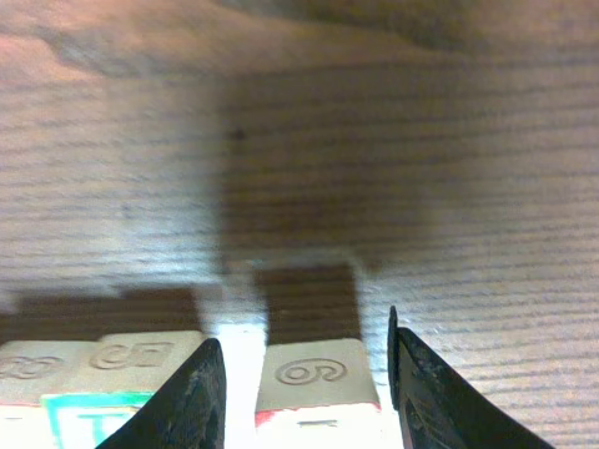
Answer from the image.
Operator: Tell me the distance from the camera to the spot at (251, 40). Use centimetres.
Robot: I'd estimate 10.5 cm.
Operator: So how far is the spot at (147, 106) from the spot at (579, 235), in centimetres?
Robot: They're about 12.5 cm apart.
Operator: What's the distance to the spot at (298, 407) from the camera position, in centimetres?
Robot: Close to 9.2 cm.
